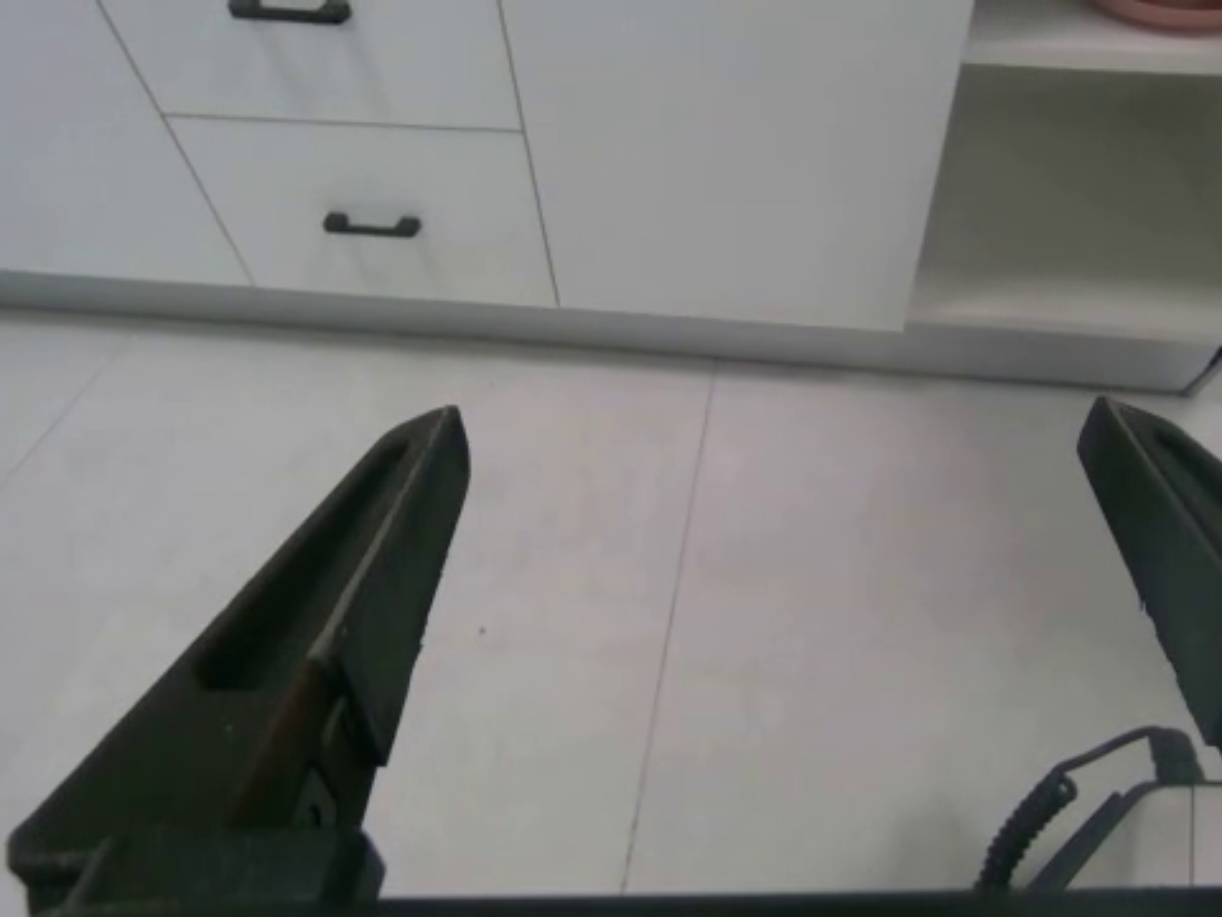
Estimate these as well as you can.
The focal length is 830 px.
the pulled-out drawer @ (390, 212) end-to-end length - 35 centimeters
